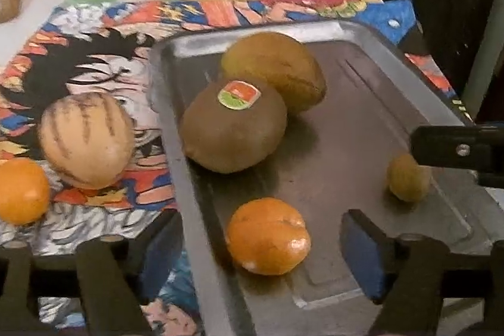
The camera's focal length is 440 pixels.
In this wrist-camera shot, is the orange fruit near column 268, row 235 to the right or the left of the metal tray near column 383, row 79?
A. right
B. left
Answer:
B
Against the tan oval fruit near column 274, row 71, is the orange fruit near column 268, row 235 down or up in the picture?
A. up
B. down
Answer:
B
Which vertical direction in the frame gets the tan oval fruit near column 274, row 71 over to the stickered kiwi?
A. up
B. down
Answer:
B
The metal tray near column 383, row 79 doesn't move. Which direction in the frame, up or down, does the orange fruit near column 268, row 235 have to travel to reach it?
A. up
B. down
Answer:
A
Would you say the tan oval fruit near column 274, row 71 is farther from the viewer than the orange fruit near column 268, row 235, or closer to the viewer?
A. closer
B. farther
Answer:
B
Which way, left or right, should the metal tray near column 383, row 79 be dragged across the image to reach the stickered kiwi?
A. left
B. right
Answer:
A
